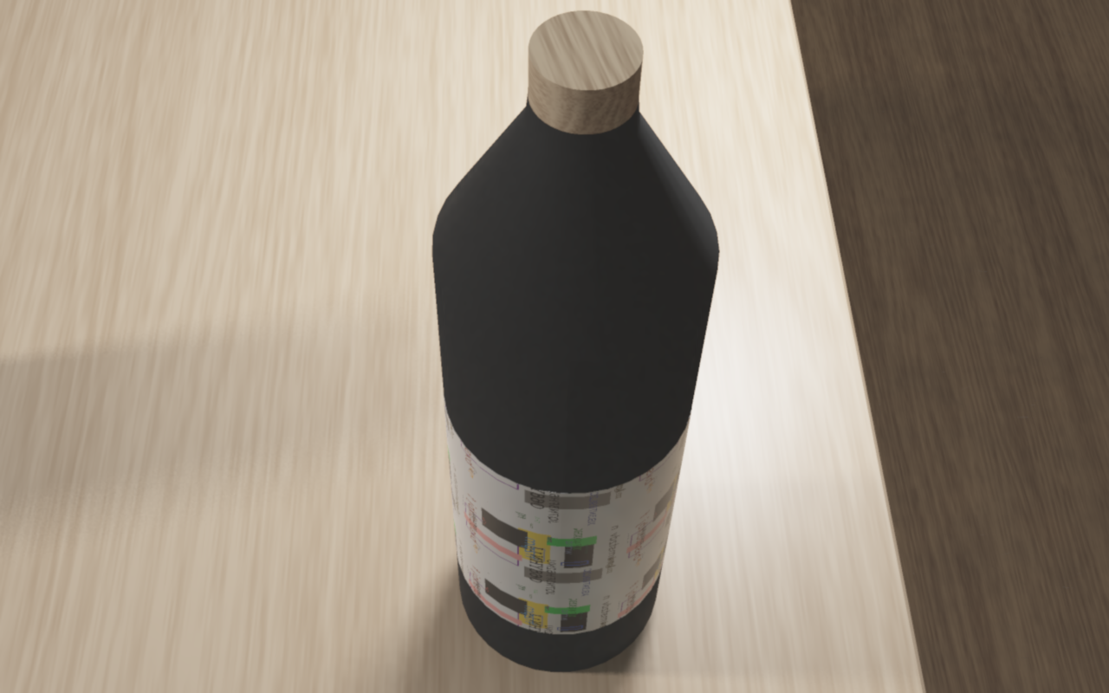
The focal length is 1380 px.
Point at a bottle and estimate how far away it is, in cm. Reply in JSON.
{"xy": [570, 352], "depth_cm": 39.4}
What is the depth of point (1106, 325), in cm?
174.8
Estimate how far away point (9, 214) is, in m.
0.725
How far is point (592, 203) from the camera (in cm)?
37.4
